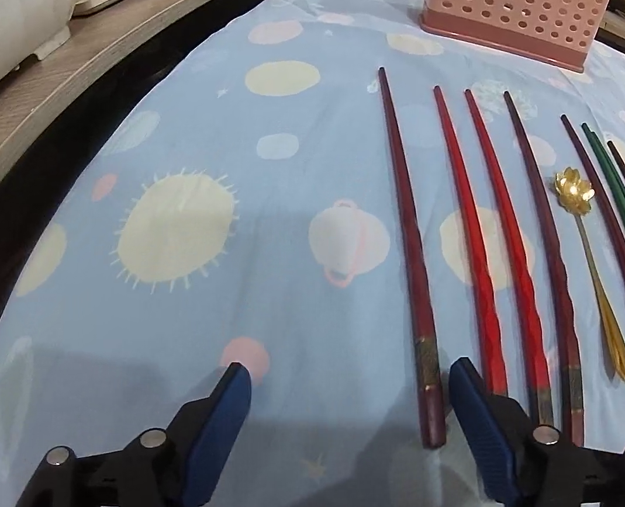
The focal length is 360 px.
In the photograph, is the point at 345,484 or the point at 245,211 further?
the point at 245,211

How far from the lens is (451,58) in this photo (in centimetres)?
24.4

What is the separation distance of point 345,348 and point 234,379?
4.2cm

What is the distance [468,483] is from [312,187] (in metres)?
0.142

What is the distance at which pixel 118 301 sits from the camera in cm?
14.2

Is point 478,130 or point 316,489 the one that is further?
point 478,130

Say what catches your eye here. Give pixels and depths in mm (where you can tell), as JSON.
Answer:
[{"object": "wooden counter", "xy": [54, 83]}, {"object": "gold flower spoon", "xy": [589, 253], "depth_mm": 140}]

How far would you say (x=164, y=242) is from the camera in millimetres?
158

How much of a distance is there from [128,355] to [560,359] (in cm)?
17.4

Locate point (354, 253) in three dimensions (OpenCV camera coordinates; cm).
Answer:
(1.7, 0.0, 14.8)

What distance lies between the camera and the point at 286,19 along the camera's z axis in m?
0.295

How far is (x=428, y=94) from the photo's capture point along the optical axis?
21.3 cm

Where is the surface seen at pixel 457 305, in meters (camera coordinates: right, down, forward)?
(0.056, 0.020, 0.131)

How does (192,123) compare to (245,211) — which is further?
(192,123)

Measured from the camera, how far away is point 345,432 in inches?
4.27

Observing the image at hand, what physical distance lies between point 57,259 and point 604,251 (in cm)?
29.0

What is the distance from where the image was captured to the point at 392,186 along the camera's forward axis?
0.552ft

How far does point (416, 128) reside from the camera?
193mm
